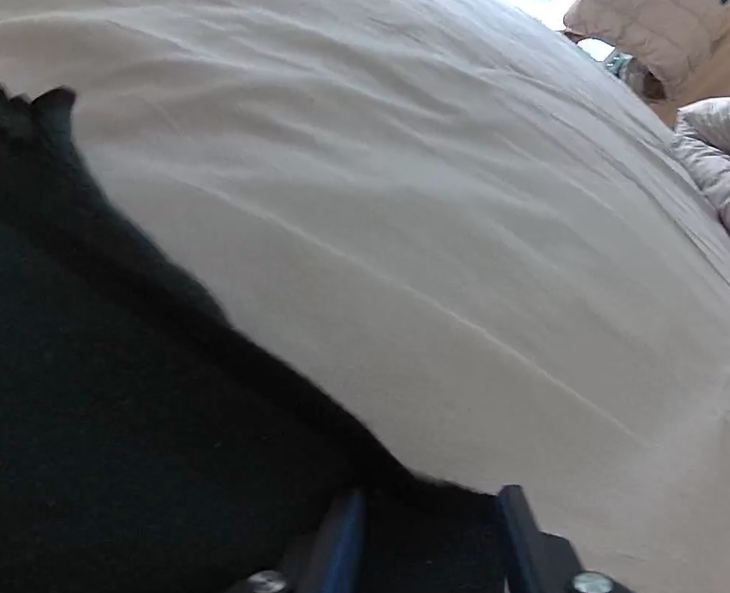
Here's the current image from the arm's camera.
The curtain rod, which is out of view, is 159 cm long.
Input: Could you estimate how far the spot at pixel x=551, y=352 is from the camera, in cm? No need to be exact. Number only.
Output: 19
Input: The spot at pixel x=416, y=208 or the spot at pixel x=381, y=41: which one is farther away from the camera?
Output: spot at pixel x=381, y=41
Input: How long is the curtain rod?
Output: The curtain rod is 159 cm long.
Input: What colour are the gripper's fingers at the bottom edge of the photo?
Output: The gripper's fingers are black.
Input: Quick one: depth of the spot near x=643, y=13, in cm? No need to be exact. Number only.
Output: 126
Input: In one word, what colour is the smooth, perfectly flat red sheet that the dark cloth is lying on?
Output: Beige
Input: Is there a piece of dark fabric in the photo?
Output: Yes, there is.
